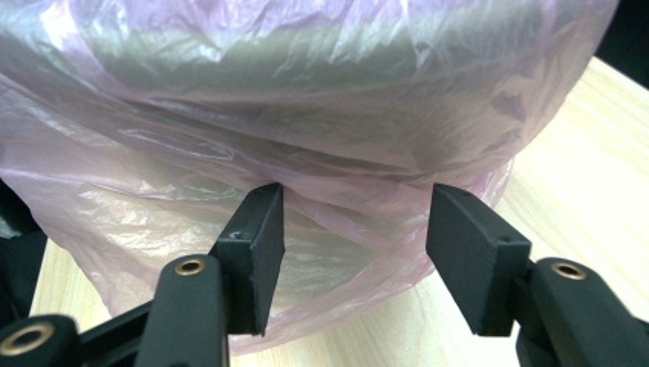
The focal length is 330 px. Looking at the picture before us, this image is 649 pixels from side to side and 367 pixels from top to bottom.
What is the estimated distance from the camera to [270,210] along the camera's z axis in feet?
0.278

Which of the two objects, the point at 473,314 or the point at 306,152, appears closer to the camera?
the point at 473,314

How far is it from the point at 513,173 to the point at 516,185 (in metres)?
0.014

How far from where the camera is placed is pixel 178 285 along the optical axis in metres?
0.061

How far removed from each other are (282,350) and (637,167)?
13.23 inches

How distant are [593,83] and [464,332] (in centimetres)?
33.4

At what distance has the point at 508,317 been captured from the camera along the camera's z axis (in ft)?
0.244

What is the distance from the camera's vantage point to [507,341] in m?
0.209

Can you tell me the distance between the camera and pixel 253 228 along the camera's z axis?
75 millimetres

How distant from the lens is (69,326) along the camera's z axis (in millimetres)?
54

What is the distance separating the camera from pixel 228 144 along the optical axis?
0.333ft

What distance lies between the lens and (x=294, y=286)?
0.161 meters

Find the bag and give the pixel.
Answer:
(190, 207)

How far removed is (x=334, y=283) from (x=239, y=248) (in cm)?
10.2

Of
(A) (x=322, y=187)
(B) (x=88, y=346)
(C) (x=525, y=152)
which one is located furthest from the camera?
(C) (x=525, y=152)

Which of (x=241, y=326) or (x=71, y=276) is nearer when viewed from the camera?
(x=241, y=326)

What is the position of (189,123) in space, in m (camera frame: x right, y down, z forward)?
(-0.040, -0.018, 0.098)

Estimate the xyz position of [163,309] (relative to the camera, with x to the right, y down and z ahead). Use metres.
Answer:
(-0.027, 0.021, 0.055)
